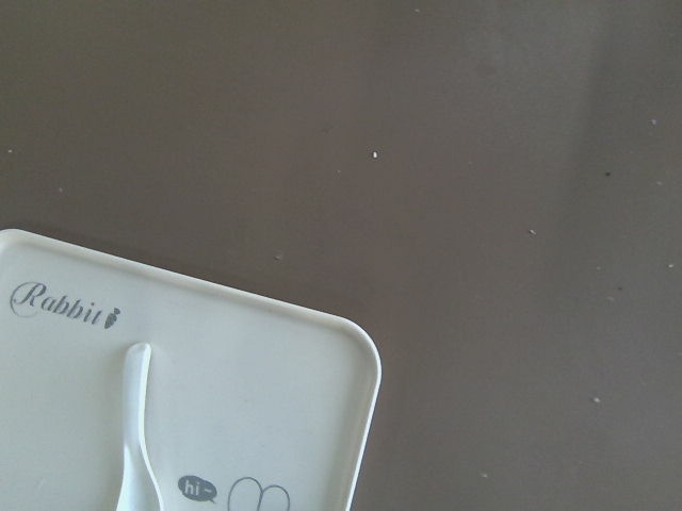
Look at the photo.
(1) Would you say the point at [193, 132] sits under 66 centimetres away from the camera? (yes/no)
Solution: yes
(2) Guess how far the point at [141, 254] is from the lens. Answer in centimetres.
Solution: about 35 centimetres
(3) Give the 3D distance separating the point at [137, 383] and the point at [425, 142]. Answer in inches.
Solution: about 10 inches
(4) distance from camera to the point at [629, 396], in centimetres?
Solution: about 31 centimetres
